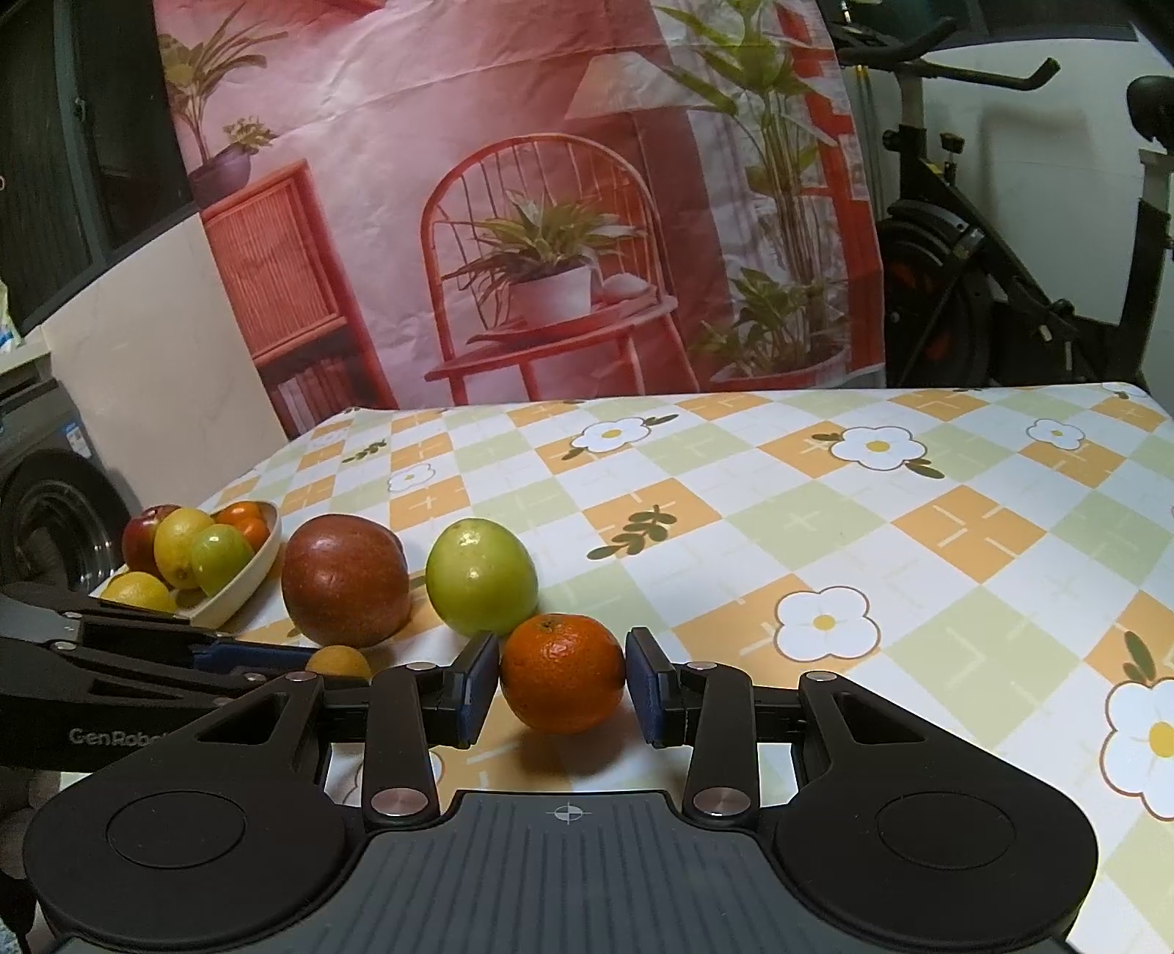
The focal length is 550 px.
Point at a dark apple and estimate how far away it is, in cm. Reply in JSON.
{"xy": [344, 571], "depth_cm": 21.3}
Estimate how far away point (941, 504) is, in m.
0.207
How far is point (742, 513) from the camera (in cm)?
25.0
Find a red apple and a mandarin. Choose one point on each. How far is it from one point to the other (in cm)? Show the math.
Red apple: pixel (140, 531), depth ~ 32.7 cm
Mandarin: pixel (560, 660), depth ~ 13.9 cm
Gap in the image plane ~ 32.3 cm
Depth gap = 32.7 - 13.9 = 18.8 cm
Straight-line distance = sqrt(gap in the image plane**2 + depth gap**2) = sqrt(32.3**2 + 18.8**2) = 37.4 cm
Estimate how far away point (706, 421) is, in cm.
35.4
